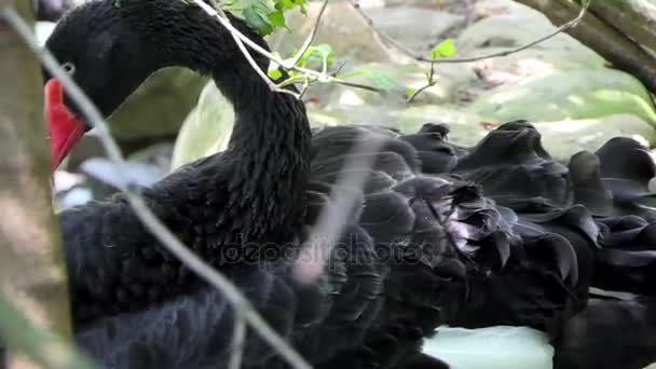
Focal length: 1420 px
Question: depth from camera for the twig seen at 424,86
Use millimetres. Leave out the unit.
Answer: 1343

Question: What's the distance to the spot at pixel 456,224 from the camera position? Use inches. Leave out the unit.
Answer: 63.9

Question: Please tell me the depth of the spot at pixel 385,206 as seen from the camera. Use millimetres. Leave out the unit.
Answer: 1621

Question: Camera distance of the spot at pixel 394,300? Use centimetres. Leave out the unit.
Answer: 159.2

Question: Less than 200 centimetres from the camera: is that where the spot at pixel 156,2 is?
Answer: yes

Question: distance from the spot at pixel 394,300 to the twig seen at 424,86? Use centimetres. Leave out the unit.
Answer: 33.4

